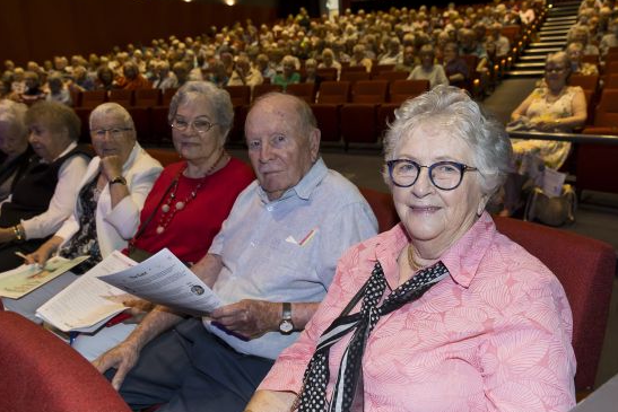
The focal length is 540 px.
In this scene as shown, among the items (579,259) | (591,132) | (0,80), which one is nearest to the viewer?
(579,259)

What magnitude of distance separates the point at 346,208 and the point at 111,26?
1744 centimetres

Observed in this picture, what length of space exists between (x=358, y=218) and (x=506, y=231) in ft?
1.48

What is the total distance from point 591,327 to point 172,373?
1.21 m

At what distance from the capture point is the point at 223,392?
1.61 meters

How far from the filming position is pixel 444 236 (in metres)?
1.21

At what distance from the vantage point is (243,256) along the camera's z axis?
5.85 feet

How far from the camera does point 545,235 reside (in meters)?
1.32

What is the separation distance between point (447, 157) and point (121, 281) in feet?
2.99

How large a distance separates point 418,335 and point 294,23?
1722cm

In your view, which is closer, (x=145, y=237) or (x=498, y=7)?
(x=145, y=237)

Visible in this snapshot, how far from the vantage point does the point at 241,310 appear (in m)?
1.49

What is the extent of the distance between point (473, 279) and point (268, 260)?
784 millimetres

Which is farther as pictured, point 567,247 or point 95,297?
point 95,297

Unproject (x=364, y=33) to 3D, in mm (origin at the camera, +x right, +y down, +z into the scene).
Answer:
(1312, -4083, 12865)

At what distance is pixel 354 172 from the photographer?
5979 mm

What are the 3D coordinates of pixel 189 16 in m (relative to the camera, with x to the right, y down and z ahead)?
(-4.27, -6.78, 19.54)

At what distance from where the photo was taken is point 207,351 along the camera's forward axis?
66.8 inches

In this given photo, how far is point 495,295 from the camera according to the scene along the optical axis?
103 centimetres

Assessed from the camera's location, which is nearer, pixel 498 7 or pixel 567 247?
pixel 567 247

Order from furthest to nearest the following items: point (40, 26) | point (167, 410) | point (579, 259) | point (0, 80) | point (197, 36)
1. point (197, 36)
2. point (40, 26)
3. point (0, 80)
4. point (167, 410)
5. point (579, 259)

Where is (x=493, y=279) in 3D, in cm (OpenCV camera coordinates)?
(36, 14, 105)

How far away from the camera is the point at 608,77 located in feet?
17.2
